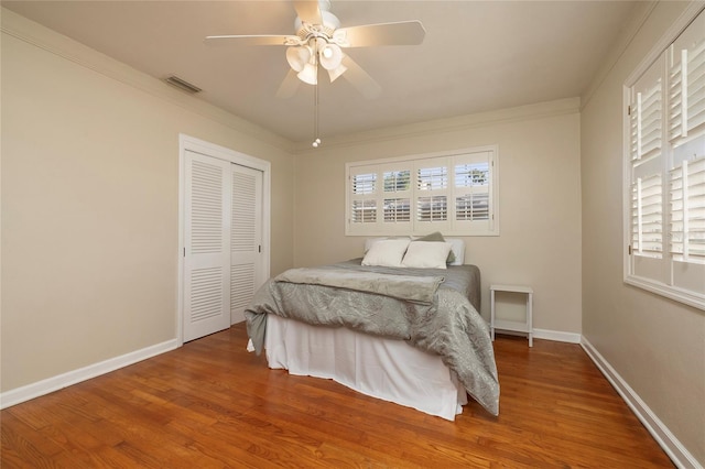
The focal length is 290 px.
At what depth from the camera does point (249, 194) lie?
386cm

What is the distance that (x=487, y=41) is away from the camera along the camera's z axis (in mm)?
2168

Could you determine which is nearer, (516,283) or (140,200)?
(140,200)

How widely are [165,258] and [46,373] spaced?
1.14 m

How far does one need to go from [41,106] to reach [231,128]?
1689 mm

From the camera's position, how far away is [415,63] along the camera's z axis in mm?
2453

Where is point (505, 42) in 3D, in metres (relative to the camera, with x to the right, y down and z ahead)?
(1.14, -1.44, 2.18)

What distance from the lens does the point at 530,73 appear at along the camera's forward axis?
8.55ft

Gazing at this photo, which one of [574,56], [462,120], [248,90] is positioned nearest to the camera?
[574,56]

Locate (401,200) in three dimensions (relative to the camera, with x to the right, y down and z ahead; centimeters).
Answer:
(66, -45, 390)

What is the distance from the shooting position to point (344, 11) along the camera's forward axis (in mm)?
1873

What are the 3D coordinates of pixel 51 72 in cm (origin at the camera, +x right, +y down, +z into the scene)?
(-218, -117, 211)

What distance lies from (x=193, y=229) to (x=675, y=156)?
147 inches

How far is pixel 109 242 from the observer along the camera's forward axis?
2424 mm

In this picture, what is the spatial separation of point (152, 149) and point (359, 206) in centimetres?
248

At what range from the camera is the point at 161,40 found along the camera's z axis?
2201mm

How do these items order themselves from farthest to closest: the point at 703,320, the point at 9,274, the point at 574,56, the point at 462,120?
the point at 462,120 > the point at 574,56 > the point at 9,274 > the point at 703,320

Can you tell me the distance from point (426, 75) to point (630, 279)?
220cm

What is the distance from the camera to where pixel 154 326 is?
108 inches

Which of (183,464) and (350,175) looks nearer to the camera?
(183,464)

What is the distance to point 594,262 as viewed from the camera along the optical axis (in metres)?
2.65

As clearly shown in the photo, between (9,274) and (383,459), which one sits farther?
(9,274)

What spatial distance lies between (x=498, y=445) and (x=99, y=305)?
2975mm
